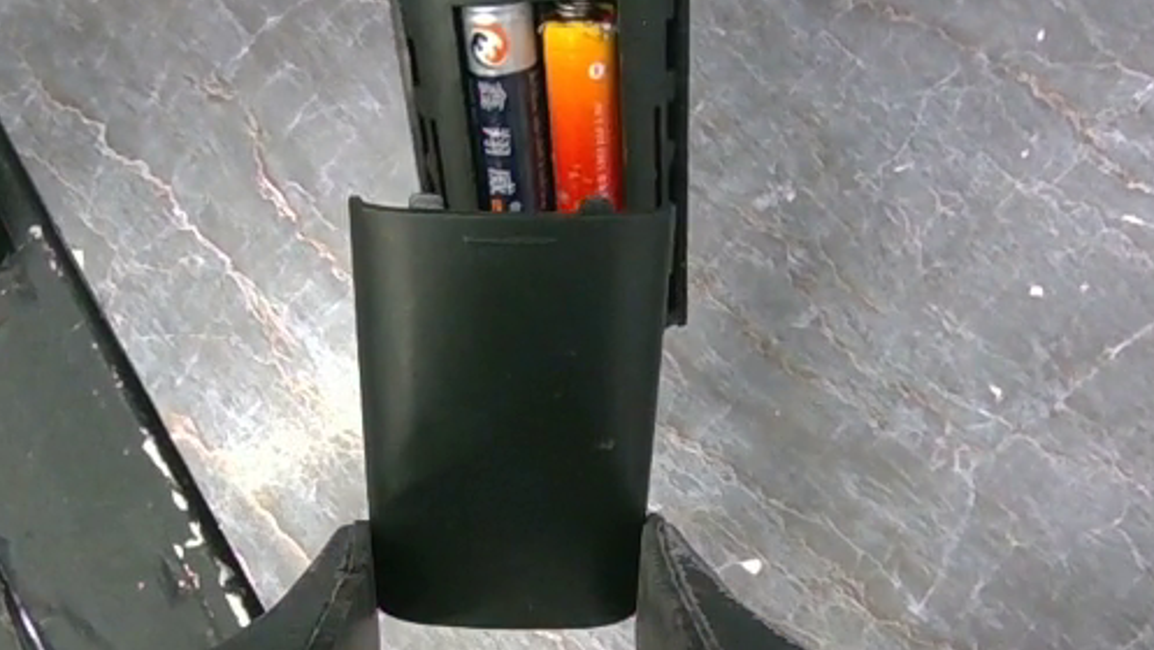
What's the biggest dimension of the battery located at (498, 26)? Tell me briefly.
End to end, the battery located at (498, 26) spans about 24mm.
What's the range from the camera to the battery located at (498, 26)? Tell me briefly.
Looking through the camera, the battery located at (498, 26) is about 122mm away.
